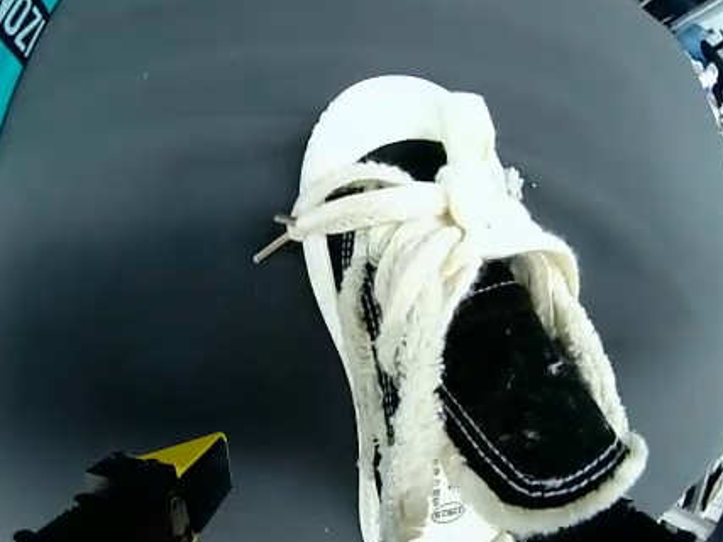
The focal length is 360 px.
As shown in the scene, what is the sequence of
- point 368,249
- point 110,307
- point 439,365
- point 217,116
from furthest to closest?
point 217,116 → point 110,307 → point 368,249 → point 439,365

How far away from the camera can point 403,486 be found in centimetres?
6.7

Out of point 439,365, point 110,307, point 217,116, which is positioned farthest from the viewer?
point 217,116

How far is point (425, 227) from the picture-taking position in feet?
0.295

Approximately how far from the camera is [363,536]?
0.153 metres

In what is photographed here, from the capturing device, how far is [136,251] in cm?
15.0

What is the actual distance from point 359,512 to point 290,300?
4.57 inches

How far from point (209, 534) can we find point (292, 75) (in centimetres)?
25.3

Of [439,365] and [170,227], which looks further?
[170,227]

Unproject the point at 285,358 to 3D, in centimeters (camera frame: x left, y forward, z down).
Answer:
(3.5, 15.8, 4.0)

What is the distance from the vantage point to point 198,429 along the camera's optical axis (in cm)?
14.6

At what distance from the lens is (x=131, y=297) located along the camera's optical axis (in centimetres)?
14.7

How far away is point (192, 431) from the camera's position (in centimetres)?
14.5

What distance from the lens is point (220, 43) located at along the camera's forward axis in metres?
0.171

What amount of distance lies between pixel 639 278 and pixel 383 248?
236 mm

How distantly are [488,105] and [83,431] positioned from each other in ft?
0.979

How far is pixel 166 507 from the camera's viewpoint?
5.7 centimetres

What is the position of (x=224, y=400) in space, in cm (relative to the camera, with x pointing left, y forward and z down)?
(6.4, 15.0, 5.9)

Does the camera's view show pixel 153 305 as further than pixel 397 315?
Yes

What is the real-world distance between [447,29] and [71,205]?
0.255 meters

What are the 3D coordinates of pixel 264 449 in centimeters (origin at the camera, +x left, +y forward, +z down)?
(4.6, 15.1, 8.4)

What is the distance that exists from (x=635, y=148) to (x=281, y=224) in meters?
0.298

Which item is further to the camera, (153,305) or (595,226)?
(595,226)
